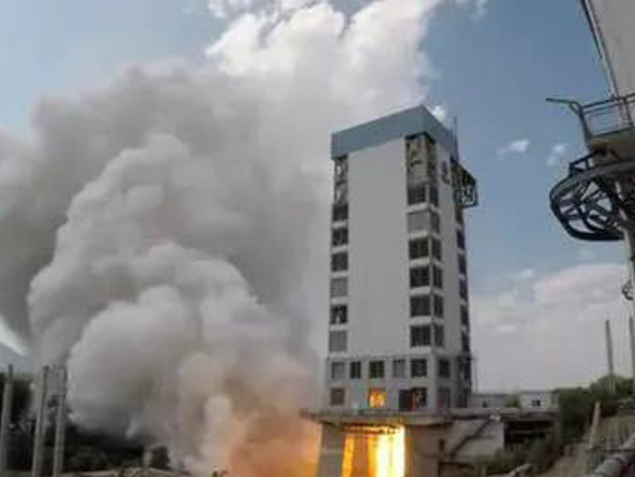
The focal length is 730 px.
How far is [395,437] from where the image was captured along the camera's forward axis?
43.6 meters

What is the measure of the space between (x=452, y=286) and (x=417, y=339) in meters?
5.95

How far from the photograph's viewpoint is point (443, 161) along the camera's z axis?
52.0m

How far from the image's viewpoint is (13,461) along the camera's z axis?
4828 cm

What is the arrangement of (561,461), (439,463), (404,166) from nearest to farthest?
(561,461)
(439,463)
(404,166)

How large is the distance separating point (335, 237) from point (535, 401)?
17356 millimetres

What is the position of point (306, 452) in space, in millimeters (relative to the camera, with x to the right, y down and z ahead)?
(-779, 14789, 50248)

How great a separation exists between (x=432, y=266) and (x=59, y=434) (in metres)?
24.4

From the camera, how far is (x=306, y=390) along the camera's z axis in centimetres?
5243

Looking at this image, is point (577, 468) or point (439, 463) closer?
point (577, 468)

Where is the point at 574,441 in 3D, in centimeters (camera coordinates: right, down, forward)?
(1052, 833, 3014)

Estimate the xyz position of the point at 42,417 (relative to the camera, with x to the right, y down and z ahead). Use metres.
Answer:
(-13.69, 8.92, 35.80)

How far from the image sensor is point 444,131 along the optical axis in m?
54.0

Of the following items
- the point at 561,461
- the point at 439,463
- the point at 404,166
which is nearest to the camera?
the point at 561,461

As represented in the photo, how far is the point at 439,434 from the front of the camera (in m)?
42.9

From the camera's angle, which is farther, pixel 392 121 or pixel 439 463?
pixel 392 121

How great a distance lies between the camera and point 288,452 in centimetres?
4981

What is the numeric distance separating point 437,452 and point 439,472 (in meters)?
1.11

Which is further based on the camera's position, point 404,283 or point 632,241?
point 404,283

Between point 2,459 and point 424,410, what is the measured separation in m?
23.2

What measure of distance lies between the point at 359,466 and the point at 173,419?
600 inches

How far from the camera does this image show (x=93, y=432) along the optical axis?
56178 mm

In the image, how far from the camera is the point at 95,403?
54973 mm
